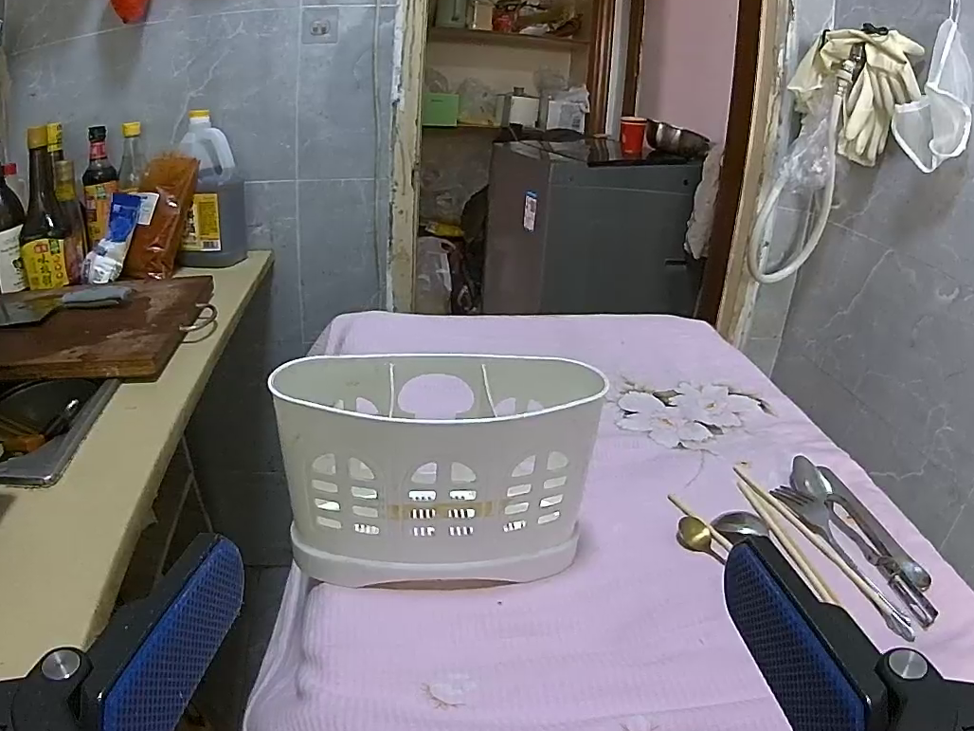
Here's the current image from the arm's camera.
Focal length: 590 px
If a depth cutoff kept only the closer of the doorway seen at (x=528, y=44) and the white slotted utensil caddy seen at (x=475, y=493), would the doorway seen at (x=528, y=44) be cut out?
yes

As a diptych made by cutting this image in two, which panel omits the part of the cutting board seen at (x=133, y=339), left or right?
right

